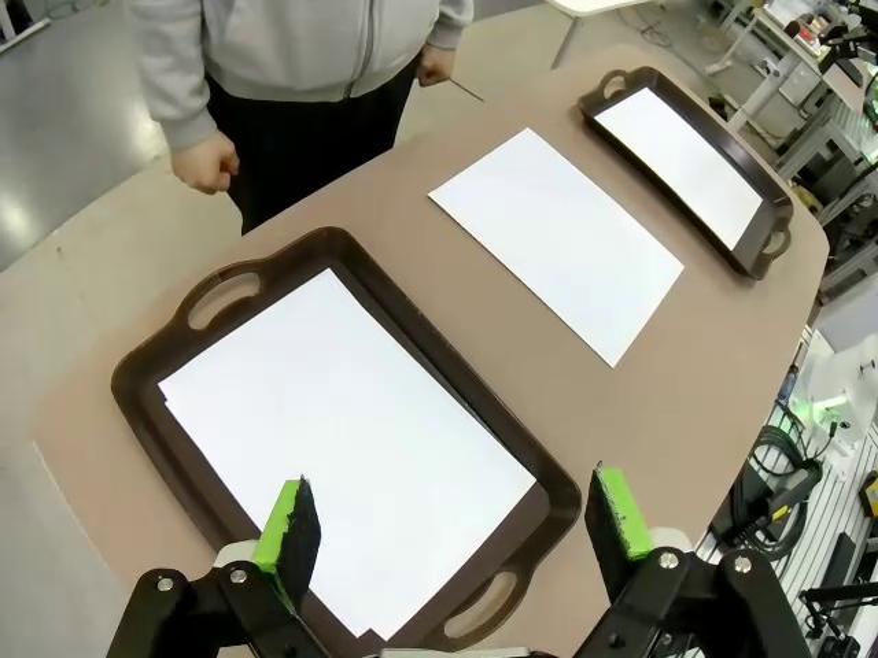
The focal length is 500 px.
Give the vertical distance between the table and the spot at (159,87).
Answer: approx. 3.4 inches
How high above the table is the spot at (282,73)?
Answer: approx. 2.6 inches
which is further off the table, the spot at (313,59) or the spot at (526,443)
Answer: the spot at (313,59)
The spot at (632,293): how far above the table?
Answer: approx. 0.0 inches
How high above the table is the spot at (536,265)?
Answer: approx. 0.0 inches
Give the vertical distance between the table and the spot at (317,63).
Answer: approx. 3.0 inches
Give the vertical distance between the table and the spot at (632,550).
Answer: approx. 14.2 inches
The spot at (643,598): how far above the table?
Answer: approx. 14.7 inches
